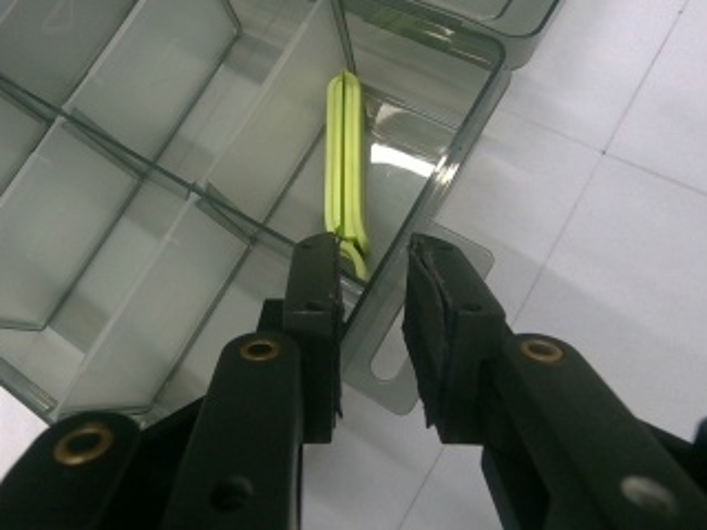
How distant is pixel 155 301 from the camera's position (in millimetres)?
120

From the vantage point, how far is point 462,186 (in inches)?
5.83

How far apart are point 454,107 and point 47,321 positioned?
5.94 inches

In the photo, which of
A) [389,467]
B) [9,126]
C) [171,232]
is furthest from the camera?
[9,126]

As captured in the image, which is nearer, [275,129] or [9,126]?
[275,129]

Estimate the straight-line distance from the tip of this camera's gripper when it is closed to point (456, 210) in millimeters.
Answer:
49

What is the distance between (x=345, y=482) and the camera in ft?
0.44

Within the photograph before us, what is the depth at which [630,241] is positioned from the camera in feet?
0.45

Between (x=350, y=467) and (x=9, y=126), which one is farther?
(x=9, y=126)

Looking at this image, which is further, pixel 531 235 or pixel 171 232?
pixel 531 235

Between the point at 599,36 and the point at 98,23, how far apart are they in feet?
0.57

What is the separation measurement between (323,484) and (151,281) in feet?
0.24

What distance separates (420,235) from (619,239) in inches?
3.01

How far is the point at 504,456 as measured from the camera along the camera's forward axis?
0.07 m

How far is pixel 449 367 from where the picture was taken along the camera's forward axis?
76mm

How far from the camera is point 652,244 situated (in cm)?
13.6

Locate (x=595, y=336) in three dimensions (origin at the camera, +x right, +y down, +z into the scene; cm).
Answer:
(6.6, 1.9, 13.3)

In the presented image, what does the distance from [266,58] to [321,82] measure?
4.0cm

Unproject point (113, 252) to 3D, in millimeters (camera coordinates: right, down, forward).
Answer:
(-82, -4, 160)

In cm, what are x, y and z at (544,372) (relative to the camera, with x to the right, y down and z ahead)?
(2.6, 1.4, 6.5)

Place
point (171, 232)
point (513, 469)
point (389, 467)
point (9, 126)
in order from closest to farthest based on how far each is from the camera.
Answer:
point (513, 469)
point (171, 232)
point (389, 467)
point (9, 126)

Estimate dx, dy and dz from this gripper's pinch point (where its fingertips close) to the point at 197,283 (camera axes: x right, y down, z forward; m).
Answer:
(-0.049, -0.001, 0.022)

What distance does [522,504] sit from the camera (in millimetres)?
63

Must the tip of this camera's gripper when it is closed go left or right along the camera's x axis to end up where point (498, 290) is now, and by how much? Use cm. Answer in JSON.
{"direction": "right", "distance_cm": 3.7}

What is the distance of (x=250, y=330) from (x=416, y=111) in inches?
3.41

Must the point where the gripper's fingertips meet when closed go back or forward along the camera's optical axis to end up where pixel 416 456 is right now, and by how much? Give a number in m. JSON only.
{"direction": "forward", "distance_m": 0.020}

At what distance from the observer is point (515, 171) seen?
14.7 centimetres
